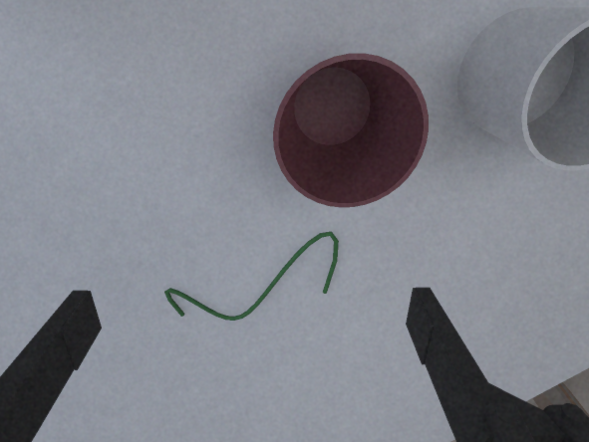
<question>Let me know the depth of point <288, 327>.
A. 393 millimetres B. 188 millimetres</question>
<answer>A</answer>
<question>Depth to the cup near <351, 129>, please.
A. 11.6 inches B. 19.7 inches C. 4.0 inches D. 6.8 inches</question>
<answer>A</answer>
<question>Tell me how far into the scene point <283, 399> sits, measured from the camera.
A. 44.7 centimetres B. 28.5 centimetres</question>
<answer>A</answer>
